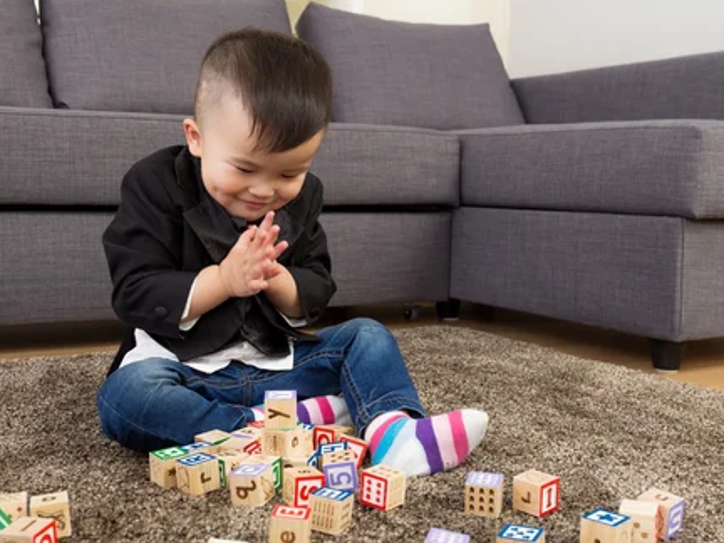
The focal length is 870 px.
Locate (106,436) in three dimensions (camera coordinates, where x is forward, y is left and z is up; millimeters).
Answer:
(1181, 347, -224)

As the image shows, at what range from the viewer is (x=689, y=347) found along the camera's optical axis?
214 centimetres

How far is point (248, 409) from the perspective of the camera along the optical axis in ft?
3.83

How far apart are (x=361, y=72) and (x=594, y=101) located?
2.62 feet

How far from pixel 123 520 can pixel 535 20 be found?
11.6ft

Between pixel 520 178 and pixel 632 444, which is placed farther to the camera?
pixel 520 178

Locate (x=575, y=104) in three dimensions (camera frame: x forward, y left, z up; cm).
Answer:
(299, -74, 57)

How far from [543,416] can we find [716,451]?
26cm

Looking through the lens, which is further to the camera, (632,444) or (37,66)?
(37,66)

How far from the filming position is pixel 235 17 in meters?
2.67

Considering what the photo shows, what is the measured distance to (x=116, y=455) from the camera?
1109 mm

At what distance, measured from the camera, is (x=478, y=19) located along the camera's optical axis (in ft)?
13.7

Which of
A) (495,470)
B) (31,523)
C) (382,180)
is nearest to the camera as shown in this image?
(31,523)

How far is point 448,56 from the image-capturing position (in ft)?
9.90

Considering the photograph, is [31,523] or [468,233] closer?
[31,523]

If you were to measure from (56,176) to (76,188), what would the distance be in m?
0.05

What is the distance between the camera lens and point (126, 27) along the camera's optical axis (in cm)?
248

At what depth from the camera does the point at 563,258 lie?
6.57 feet

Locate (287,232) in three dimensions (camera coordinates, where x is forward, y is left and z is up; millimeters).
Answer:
(1266, 109, 58)

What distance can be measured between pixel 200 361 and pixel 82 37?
1558 mm

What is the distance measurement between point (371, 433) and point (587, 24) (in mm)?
3010

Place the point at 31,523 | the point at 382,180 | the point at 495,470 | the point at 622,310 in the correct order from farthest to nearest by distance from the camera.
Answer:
the point at 382,180 → the point at 622,310 → the point at 495,470 → the point at 31,523

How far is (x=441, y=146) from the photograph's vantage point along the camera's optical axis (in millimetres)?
2331
